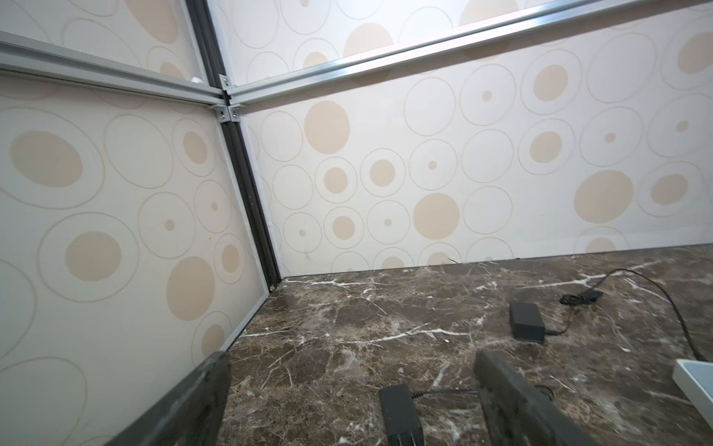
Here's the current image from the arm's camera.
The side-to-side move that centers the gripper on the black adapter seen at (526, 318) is 0.242 metres right.
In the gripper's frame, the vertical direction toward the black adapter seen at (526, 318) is down.
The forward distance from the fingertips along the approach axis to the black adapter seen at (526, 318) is 0.187 metres.
